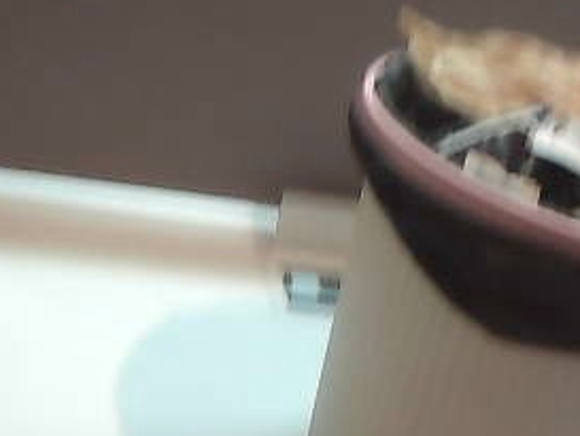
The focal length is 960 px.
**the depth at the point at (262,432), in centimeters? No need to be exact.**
Looking through the camera, the point at (262,432) is about 65 centimeters away.

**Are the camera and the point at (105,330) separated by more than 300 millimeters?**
yes

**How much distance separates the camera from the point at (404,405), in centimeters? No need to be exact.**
The estimated depth of the point at (404,405) from the camera is 51 centimeters.

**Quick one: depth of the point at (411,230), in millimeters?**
From the viewpoint of this photo, the point at (411,230) is 470 millimeters away.

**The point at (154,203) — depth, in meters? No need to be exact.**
Seen from the camera, the point at (154,203) lies at a depth of 0.91 meters.

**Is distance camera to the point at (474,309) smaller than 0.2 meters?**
no

